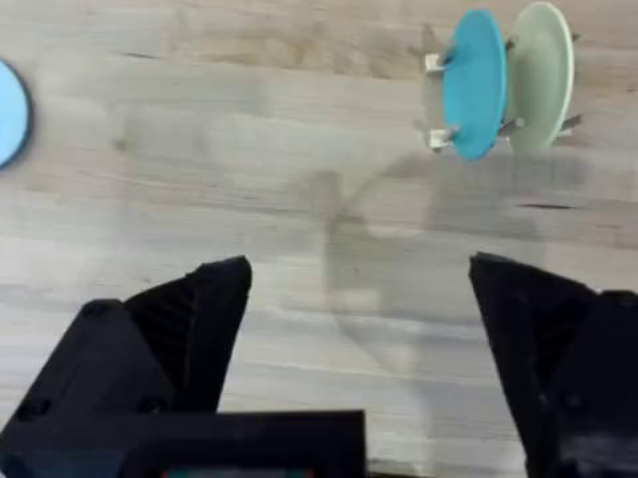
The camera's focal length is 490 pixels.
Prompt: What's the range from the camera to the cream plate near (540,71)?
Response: ~0.362 meters.

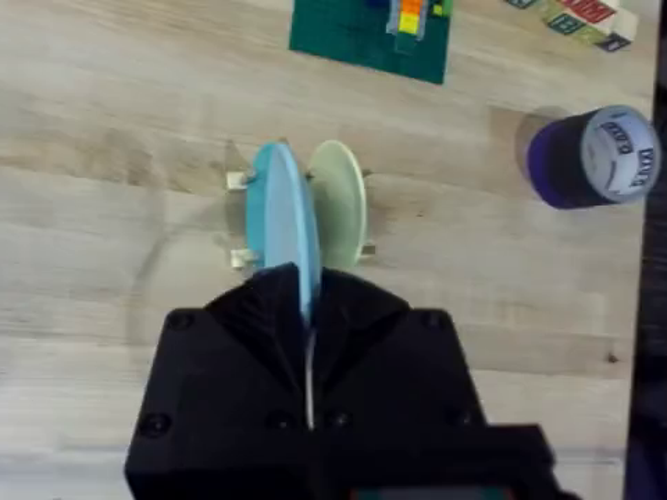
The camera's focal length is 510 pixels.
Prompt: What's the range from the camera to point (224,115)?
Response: ~0.450 meters.

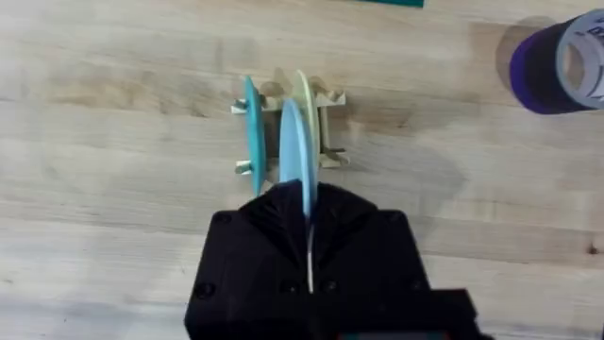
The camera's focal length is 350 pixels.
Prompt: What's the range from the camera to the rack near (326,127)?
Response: ~0.391 meters.

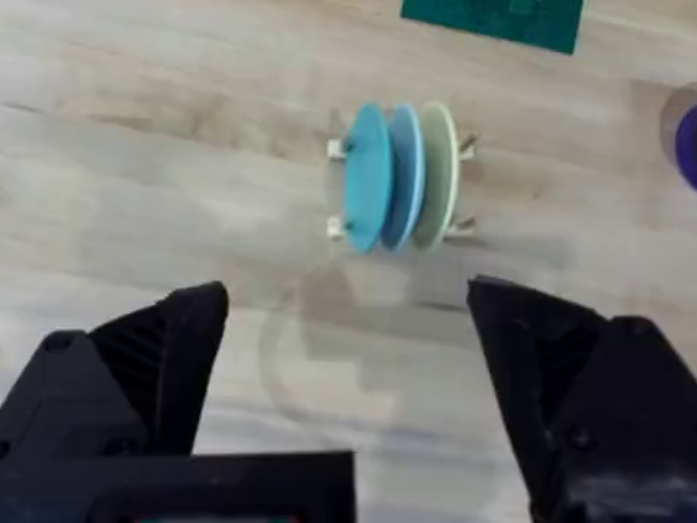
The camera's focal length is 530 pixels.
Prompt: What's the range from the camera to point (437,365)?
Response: ~0.472 meters.

